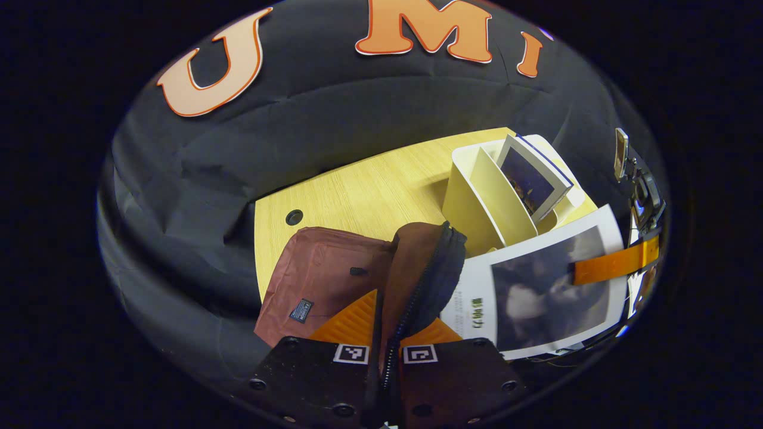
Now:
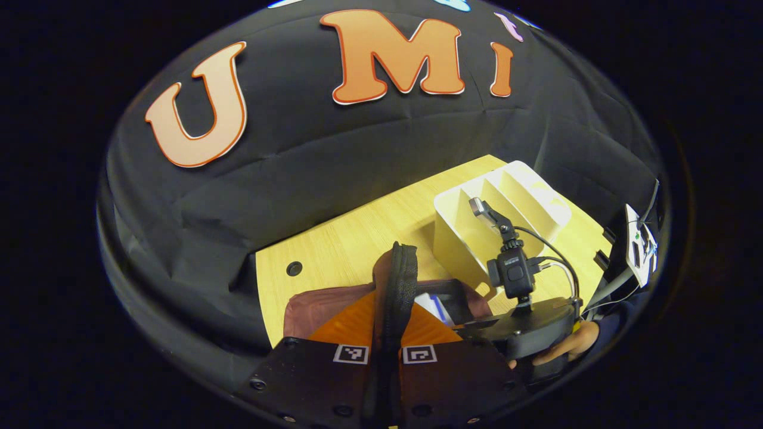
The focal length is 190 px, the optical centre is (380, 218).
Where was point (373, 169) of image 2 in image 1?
[387, 121]
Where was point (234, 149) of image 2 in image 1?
[244, 93]
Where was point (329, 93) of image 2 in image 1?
[352, 43]
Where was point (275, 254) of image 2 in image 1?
[275, 202]
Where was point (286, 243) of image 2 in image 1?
[288, 191]
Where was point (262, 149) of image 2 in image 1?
[273, 93]
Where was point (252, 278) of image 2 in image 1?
[249, 229]
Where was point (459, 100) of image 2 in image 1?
[485, 69]
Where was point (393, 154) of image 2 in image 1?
[410, 108]
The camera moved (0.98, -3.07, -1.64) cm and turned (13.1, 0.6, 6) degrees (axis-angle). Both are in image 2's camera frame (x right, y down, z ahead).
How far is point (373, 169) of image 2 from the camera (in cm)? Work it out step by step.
Same point in image 1: (387, 121)
Lens distortion: too large to triangulate
Depth by eye: about 54.3 cm
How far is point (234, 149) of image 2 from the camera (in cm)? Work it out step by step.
Same point in image 1: (244, 93)
Lens distortion: too large to triangulate
Depth by eye: about 30.1 cm
